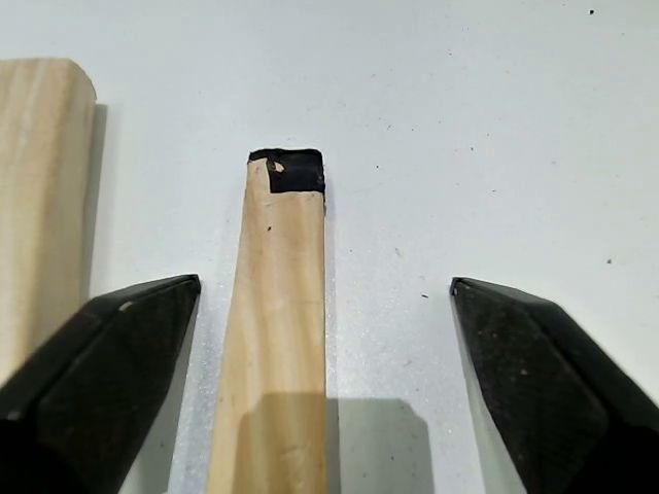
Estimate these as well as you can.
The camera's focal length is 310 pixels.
(1) Could you work out the distance between the spot at pixel (x=371, y=275) and the spot at pixel (x=471, y=380)?
[A] 43 millimetres
[B] 20 millimetres
Solution: A
(2) please estimate depth for the spot at pixel (x=290, y=373)
[A] 172 millimetres
[B] 375 millimetres
[C] 820 millimetres
[D] 79 millimetres
Solution: D
(3) Please report the distance between the lens and the spot at pixel (x=471, y=380).
[A] 184 millimetres
[B] 131 millimetres
[C] 93 millimetres
[D] 66 millimetres
Solution: C
(4) Can you tell how far the spot at pixel (x=253, y=179) is from the camera?
[A] 101 millimetres
[B] 49 millimetres
Solution: A
